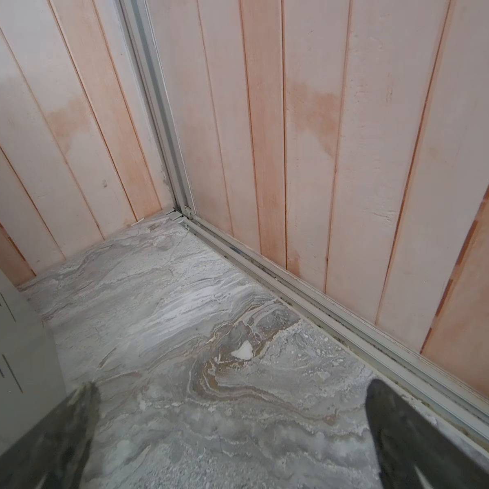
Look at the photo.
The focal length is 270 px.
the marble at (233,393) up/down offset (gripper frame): 5 inches down
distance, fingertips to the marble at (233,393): 7 inches
